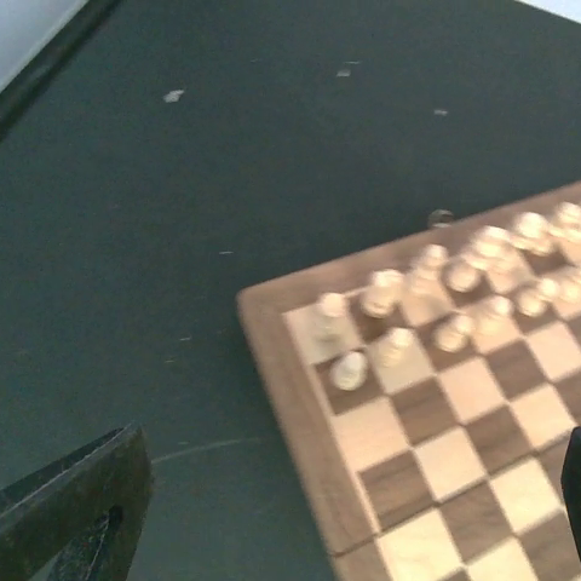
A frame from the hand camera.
Is the board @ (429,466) on the left or right of the gripper as seen in the photo? Right!
Would moving the gripper 0.049 metres in its pointing direction leave it still before the board? yes
vertical distance from gripper axis to the board (end-effector frame)? Nudge it 0.111 metres down.
